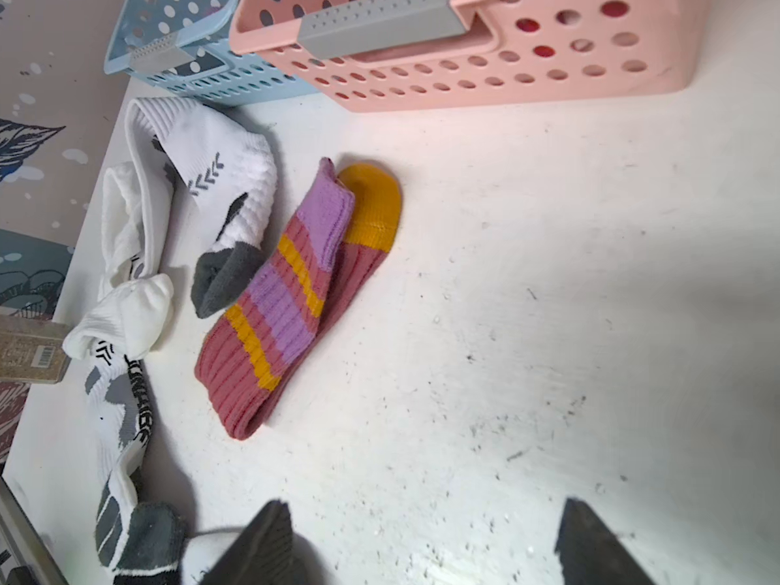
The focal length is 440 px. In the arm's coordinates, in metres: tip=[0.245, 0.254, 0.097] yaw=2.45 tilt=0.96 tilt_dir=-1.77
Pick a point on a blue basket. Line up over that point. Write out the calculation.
Blue basket: pixel (168, 46)
Going straight down, the gripper lands at: (557, 490)
Gap right in the picture ≈ -0.190 m
Gap up in the picture ≈ 0.230 m
Picture right, in the arm's axes = (cos(yaw), sin(yaw)) = (cos(2.45), sin(2.45)) = (-0.770, 0.638)
Picture up, in the arm's axes = (-sin(yaw), cos(yaw)) = (-0.638, -0.770)
Move = gap right × picture right + gap up × picture up = -0.190 × (-0.770, 0.638) + 0.230 × (-0.638, -0.770) = (0.000, -0.298) m
New position = tip + move = (0.245, 0.254) + (0.000, -0.298) = (0.245, -0.044) m
Length of the move = √(0.000² + (-0.298)²) = 0.298 m
Lined up before moving (within 0.02 m)? 0.298 ≥ 0.02, so no
